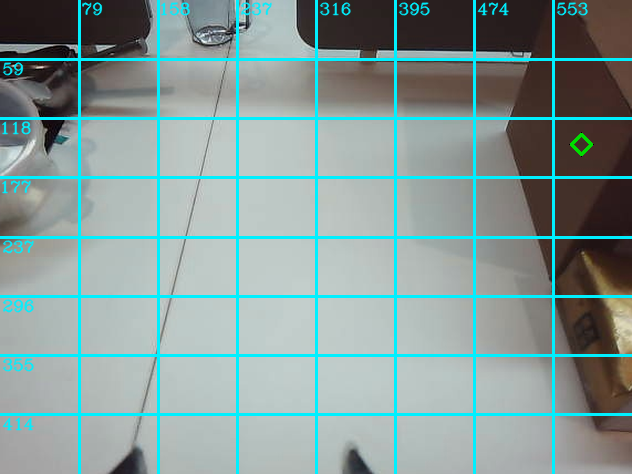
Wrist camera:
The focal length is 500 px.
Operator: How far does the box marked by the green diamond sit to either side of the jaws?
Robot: right 9.7 in
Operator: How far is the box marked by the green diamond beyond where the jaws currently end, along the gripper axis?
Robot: 14.0 in
